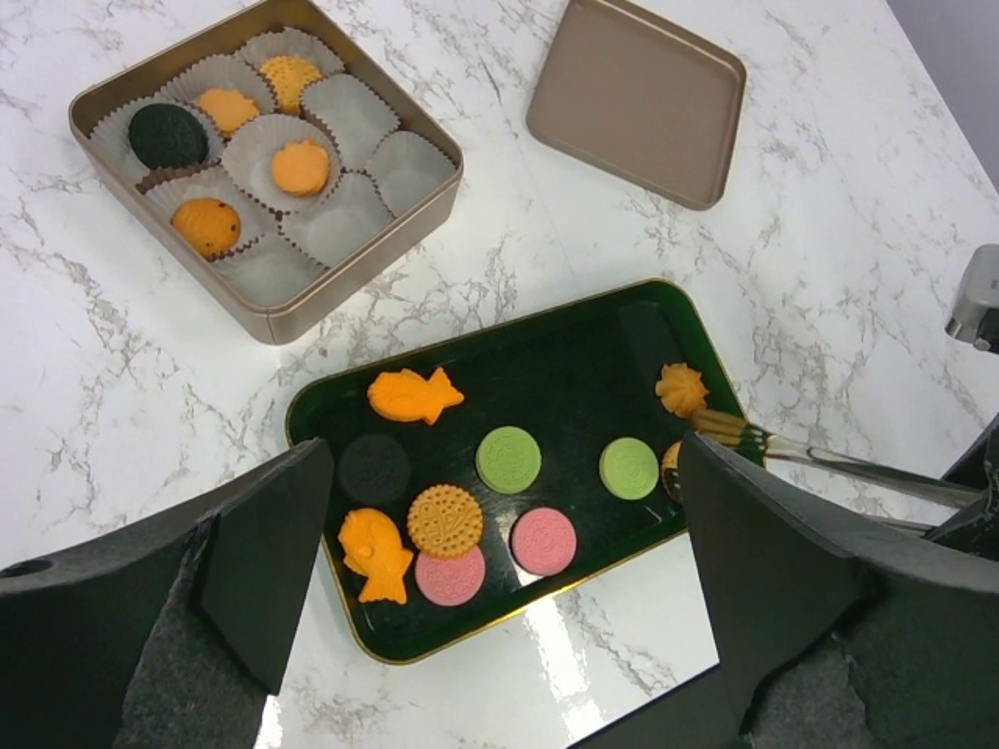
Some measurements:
Which of the orange cookie @ (x=227, y=105) or the tan dotted cookie @ (x=445, y=514) sits with a smaller gap to the image's lower border? The tan dotted cookie.
If each half of the frame held a separate inventory, which half's inventory, left or right, would be missing the orange cookie @ (x=227, y=105)? Right.
If the camera panned left, would the orange cookie @ (x=227, y=105)'s distance from the centre of the view grow? No.
